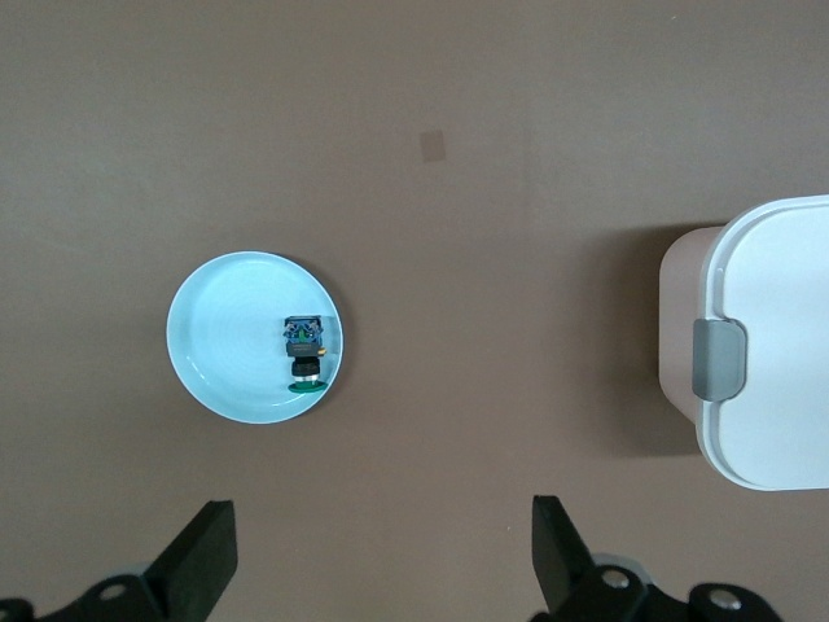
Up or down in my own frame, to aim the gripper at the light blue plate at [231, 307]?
up
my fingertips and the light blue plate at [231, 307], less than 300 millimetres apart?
no
